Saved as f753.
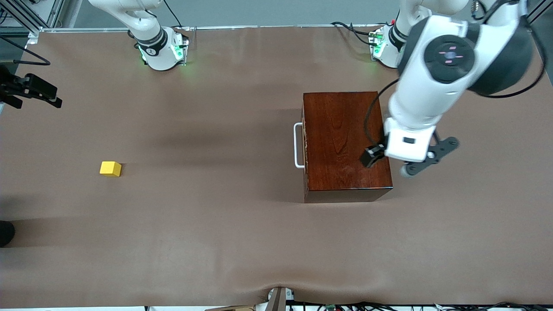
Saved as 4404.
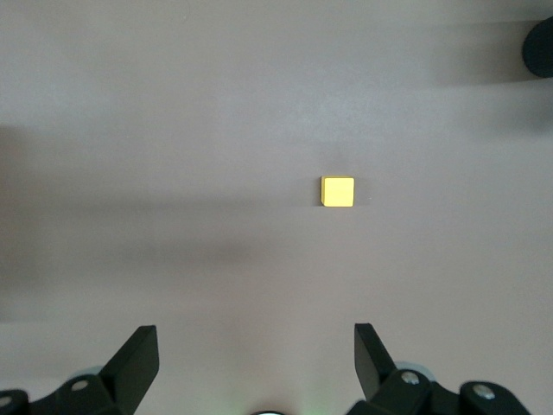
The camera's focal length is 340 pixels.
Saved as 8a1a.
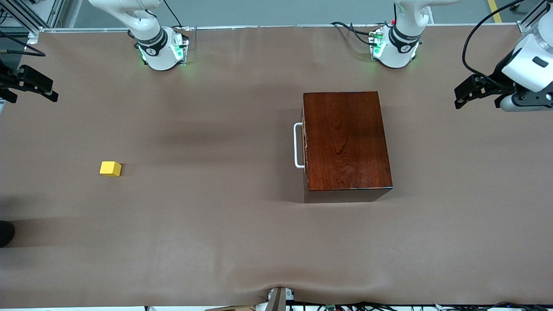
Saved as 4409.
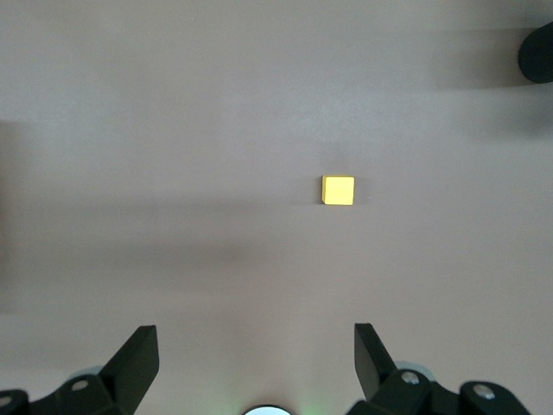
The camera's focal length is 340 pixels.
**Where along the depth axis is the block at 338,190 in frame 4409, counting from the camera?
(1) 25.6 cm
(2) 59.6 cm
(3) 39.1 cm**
(2) 59.6 cm

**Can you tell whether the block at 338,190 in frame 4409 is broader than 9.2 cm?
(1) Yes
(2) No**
(2) No

